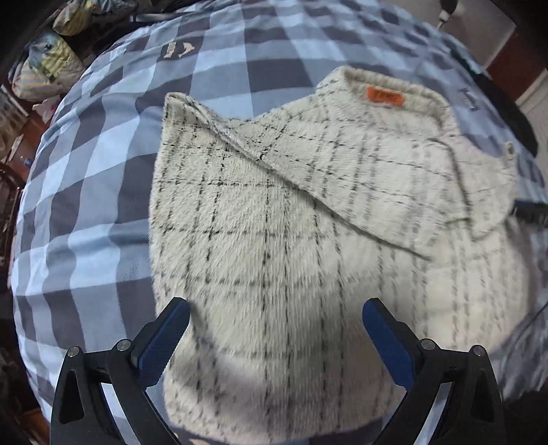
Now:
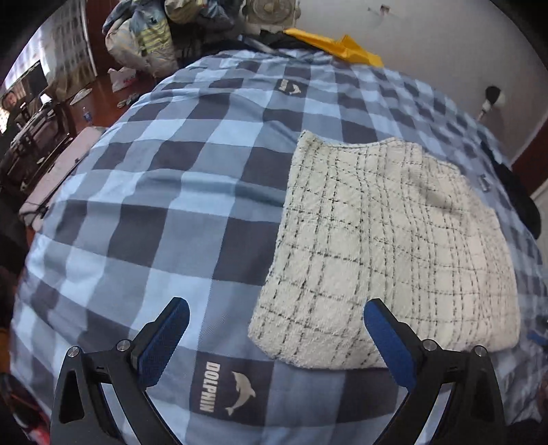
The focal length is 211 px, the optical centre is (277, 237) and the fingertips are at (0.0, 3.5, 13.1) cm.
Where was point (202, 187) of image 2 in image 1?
[89, 247]
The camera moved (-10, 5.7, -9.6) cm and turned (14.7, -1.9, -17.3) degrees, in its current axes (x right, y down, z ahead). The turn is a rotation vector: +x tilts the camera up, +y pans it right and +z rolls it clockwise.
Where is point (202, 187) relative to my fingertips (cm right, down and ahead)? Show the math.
Same point in image 1: (89, 247)
Lens distortion: too large to triangulate
Depth ~ 26.0 cm
Right of the camera ~ -9.8 cm
Down from the camera ~ -6.5 cm
From the fingertips = (right, down, depth) - fingertips = (-9.8, -6.5, 26.0) - (0.0, 3.5, 13.1) = (-9.8, -10.0, 12.9) cm
Would closing now pinch that exact spot? no
